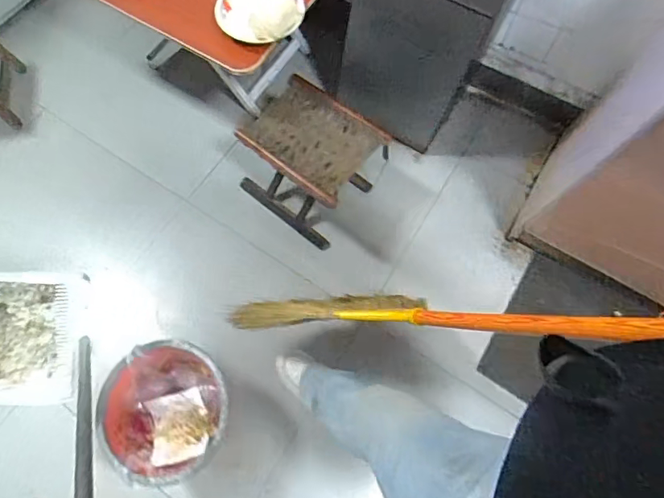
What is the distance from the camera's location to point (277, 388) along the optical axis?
4.095 feet

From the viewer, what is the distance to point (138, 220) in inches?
51.10

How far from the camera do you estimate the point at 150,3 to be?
0.974 m

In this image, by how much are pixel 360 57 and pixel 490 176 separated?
1.710 feet

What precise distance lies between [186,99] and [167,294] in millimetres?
598

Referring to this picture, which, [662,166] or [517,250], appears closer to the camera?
[662,166]

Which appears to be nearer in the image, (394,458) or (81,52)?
(394,458)

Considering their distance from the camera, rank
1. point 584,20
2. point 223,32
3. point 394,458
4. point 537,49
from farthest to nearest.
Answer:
point 537,49 > point 584,20 > point 223,32 > point 394,458

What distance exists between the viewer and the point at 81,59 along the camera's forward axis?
140.4cm

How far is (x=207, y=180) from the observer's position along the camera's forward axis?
4.450 feet

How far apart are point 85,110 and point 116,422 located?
942 mm

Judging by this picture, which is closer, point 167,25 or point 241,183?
point 167,25

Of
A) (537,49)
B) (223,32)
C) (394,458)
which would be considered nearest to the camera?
(394,458)

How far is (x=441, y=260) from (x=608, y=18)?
70.6 cm

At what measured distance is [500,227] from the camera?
55.06 inches

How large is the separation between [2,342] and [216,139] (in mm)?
790

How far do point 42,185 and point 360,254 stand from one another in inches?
37.31

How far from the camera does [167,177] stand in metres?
1.348

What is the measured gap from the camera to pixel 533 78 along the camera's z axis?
140.8 cm

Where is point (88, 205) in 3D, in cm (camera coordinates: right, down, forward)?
(-70.3, -12.4, 129.1)

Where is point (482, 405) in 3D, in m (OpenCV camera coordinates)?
(0.335, 0.352, 1.207)

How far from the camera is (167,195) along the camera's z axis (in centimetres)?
133.4

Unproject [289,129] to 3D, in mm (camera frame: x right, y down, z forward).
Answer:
(-106, -290, 1129)
